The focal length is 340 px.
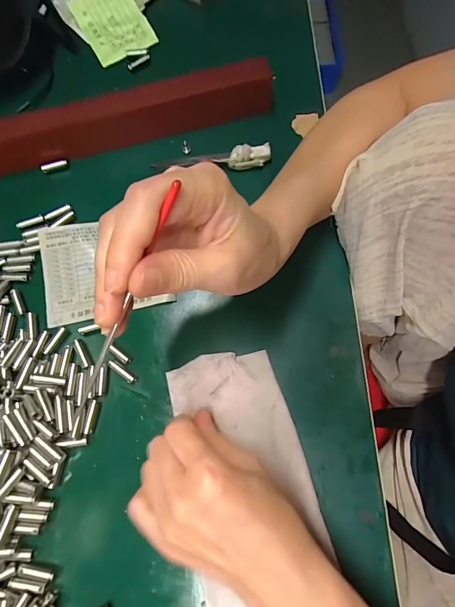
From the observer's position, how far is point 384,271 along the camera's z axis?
0.821 feet

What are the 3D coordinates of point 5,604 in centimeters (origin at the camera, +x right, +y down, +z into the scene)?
(-14.2, 19.2, 20.8)

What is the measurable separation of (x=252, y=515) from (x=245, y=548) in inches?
0.63

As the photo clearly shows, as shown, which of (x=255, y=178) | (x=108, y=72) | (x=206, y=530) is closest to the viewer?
(x=206, y=530)

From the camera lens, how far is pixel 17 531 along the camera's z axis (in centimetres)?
22.8

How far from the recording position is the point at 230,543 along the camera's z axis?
6.70 inches

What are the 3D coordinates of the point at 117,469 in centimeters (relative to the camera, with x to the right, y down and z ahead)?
(-8.1, 12.3, 24.8)

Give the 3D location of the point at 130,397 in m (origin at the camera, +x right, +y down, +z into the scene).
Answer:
(-0.075, 0.073, 0.261)

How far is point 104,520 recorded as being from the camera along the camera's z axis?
0.777 feet

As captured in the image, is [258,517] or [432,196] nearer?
[258,517]

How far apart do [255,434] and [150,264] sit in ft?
0.526

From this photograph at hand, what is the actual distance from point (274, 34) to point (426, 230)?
0.403 m

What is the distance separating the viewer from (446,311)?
0.220m

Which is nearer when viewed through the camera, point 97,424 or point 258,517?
point 258,517

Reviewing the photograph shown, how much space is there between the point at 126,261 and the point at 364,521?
226 mm

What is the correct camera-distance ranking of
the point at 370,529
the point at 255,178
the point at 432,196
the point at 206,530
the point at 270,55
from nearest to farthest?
the point at 206,530, the point at 432,196, the point at 370,529, the point at 255,178, the point at 270,55

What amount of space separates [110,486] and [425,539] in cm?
34.0

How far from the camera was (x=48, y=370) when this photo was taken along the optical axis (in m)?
0.260

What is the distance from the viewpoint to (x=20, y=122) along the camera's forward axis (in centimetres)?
30.7

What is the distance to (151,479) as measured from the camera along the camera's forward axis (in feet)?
0.633

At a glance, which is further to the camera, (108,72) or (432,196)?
(108,72)

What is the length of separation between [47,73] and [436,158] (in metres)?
0.391

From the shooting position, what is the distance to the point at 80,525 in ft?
0.772
